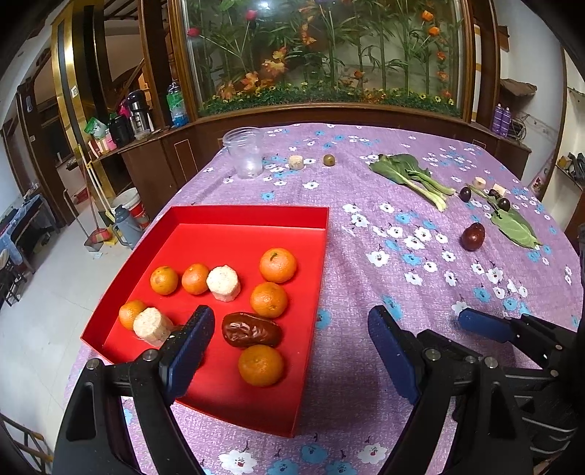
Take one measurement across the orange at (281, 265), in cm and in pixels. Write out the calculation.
Actual size ≈ 3.7 cm
Edge pixels: (259, 261), (297, 269)
Size in the image = √((297 − 259)² + (269 − 261)²) = 39 px
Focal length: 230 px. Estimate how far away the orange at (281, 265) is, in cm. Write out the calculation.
Depth = focal length × actual size ÷ size in the image = 230 × 3.7 ÷ 39 = 21.8 cm
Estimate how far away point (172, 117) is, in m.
1.130
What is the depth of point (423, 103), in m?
1.006
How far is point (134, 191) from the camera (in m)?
1.485
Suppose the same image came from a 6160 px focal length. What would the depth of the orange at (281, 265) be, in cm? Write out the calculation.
Depth = focal length × actual size ÷ size in the image = 6160 × 3.7 ÷ 39 = 584.4 cm
